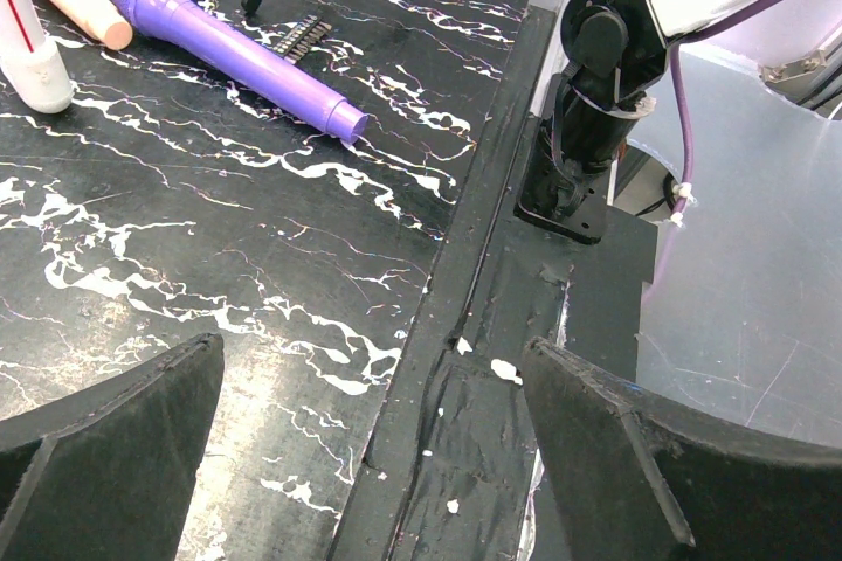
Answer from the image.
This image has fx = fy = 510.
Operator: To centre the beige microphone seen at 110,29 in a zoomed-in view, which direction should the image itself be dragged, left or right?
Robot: right
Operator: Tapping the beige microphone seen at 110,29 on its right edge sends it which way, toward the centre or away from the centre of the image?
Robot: away from the centre
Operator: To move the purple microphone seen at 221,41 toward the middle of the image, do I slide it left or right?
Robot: right
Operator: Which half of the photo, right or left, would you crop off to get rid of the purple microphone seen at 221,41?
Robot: left
